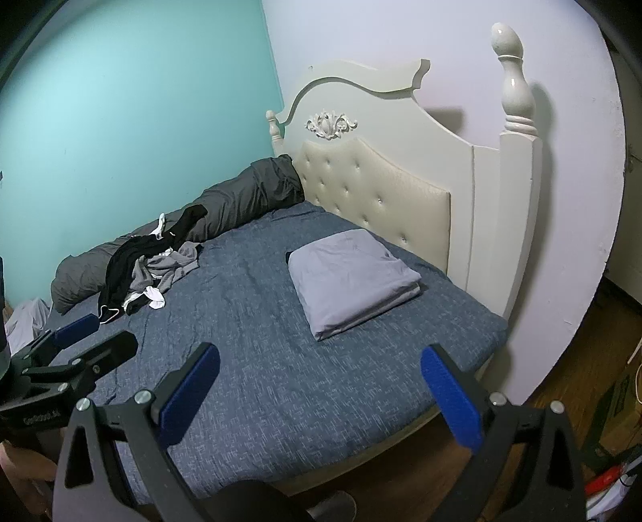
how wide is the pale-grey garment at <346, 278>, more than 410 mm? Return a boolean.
false
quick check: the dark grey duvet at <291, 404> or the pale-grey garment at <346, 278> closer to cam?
the dark grey duvet
